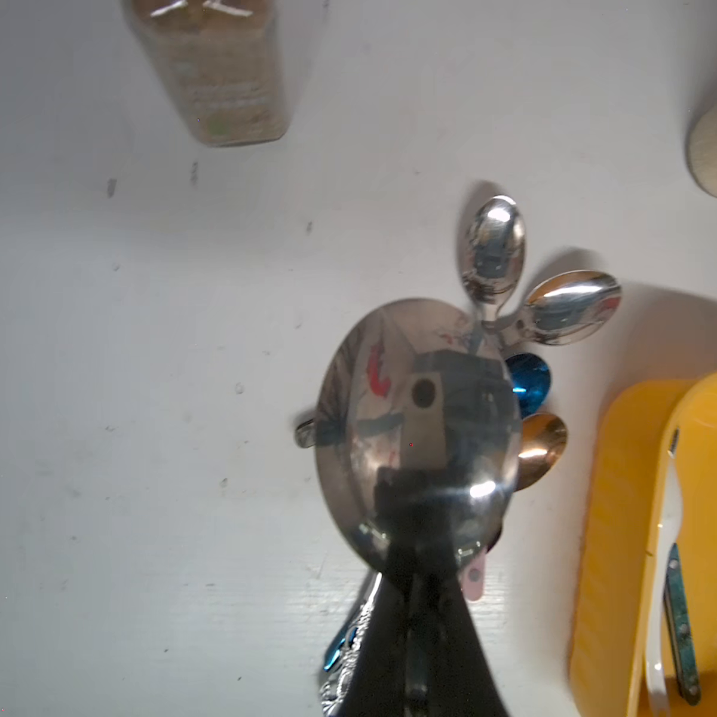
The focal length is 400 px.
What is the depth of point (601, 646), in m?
0.237
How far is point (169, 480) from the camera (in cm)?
21.2
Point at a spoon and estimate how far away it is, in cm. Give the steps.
Pixel: (495, 235)
Edge pixels: (460, 256), (523, 262)
Size in pixels = √((523 - 460)² + (262 - 256)²) = 63 px
Physical size ≈ 3.8 cm
Distance from the camera = focal length × physical size / size in pixels = 400 × 3.8 / 63 = 24.1 cm
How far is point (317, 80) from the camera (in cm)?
22.9
